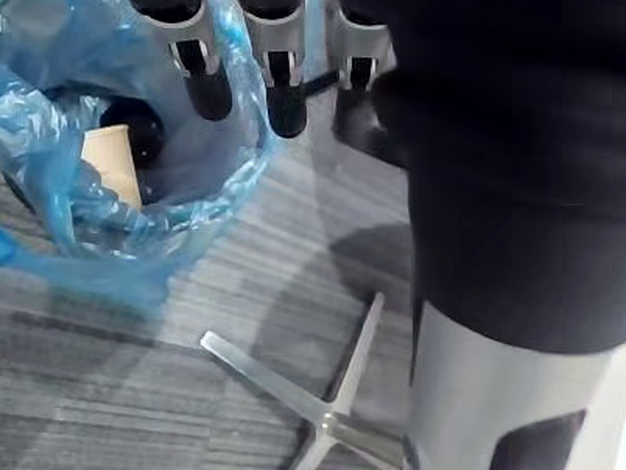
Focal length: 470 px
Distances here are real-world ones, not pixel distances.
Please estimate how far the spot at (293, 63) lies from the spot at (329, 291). 0.634 m.
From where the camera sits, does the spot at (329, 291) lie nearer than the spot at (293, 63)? No.
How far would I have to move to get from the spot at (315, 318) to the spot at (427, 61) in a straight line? 0.709 m.
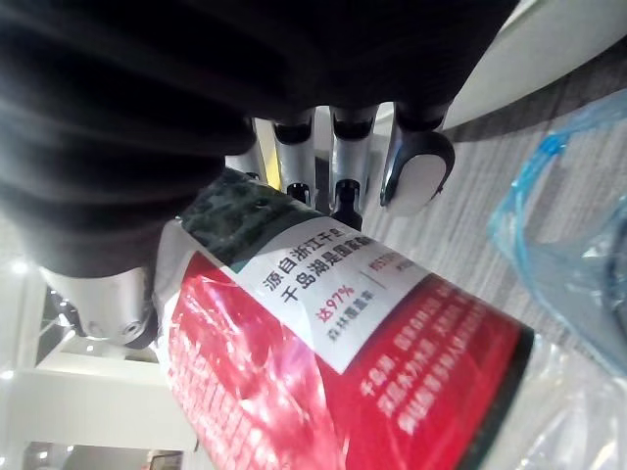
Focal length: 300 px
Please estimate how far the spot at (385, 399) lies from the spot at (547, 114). 0.767 m.
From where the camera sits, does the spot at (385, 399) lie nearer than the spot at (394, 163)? Yes.
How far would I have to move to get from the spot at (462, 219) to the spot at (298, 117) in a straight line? 0.725 m.
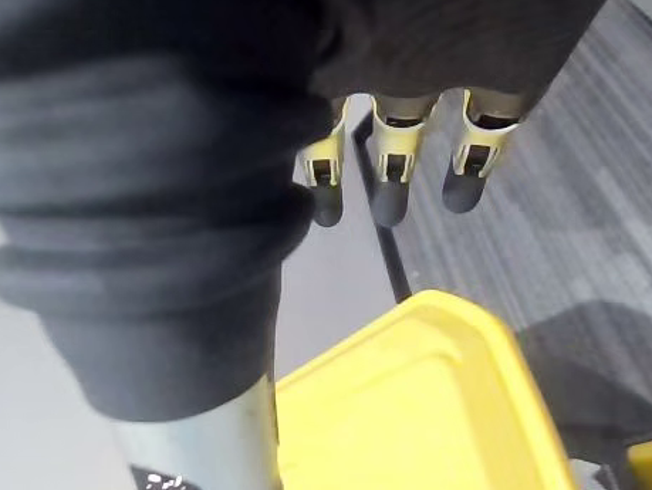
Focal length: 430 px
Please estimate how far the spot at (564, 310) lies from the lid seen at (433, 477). 0.484 m.
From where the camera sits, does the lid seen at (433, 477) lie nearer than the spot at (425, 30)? No.
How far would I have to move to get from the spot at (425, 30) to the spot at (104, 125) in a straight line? 0.050 m.
